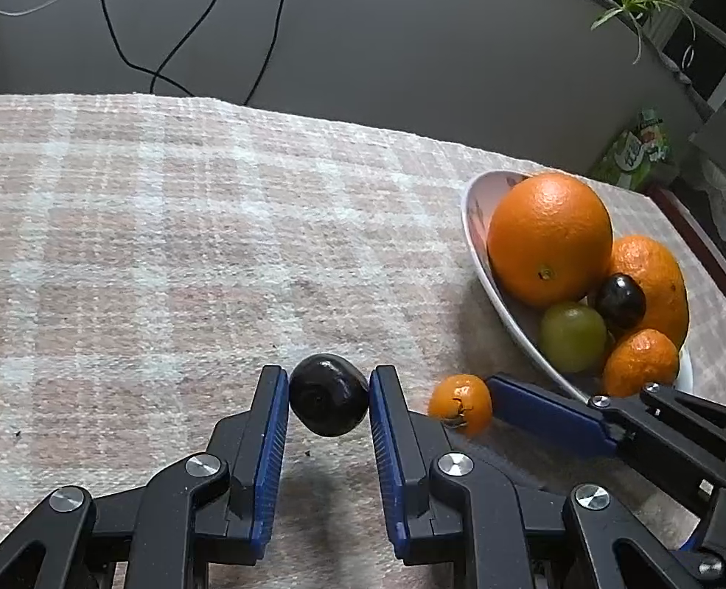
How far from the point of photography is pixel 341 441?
149mm

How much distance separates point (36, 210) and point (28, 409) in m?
0.09

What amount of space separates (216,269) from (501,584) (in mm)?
149

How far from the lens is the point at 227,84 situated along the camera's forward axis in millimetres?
492

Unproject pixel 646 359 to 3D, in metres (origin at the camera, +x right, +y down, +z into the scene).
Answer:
(0.121, 0.029, 0.165)

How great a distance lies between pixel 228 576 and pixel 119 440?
51 millimetres

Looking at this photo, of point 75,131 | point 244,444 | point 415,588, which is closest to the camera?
point 244,444

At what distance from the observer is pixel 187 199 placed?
0.19 metres

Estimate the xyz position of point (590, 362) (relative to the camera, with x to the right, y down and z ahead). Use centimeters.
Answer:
(10.2, 3.2, 18.5)

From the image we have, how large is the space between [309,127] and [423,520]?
246 mm

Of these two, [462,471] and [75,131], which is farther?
[75,131]

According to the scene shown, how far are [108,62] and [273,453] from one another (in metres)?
0.48

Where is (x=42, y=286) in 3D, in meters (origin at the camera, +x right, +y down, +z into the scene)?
(-0.112, -0.001, 0.131)

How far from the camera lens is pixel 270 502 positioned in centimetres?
8.1

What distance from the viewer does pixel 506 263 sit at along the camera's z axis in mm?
201

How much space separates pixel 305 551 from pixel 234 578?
24 mm

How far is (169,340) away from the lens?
0.471ft

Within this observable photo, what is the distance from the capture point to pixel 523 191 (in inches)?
7.92

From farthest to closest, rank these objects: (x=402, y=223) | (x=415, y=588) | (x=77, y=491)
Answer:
1. (x=402, y=223)
2. (x=415, y=588)
3. (x=77, y=491)

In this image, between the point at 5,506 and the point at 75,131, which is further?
the point at 75,131

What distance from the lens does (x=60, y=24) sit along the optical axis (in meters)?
0.33

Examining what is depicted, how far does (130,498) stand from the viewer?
7.1cm

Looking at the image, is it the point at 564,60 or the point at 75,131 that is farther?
the point at 564,60
